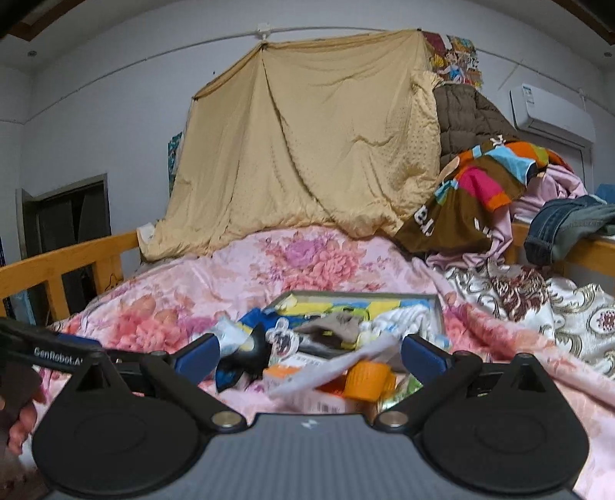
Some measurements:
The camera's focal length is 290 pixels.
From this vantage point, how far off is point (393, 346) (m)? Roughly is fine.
0.29 m.
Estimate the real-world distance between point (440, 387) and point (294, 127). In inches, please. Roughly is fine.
51 in.
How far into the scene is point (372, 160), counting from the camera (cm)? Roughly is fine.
114 cm.
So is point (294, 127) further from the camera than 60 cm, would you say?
Yes.
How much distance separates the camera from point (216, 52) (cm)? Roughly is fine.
122 cm.
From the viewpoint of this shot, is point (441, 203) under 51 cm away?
No.
